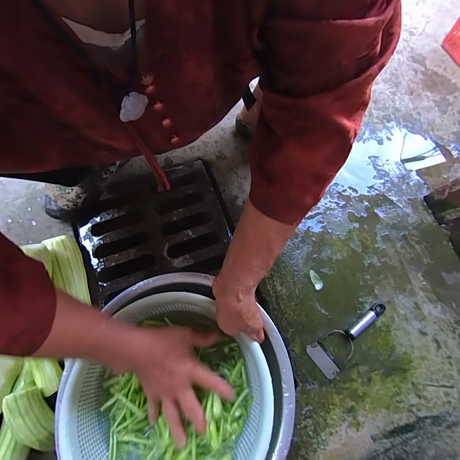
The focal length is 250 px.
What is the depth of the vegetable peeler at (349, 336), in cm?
44.4
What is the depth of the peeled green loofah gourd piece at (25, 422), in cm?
34.7
